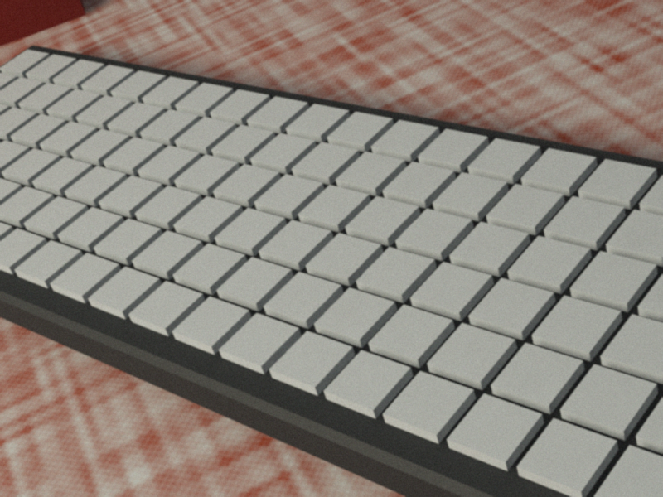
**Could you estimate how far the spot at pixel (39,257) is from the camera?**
378 mm

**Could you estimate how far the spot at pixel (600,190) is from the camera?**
329 mm

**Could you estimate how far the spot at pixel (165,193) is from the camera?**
389 mm

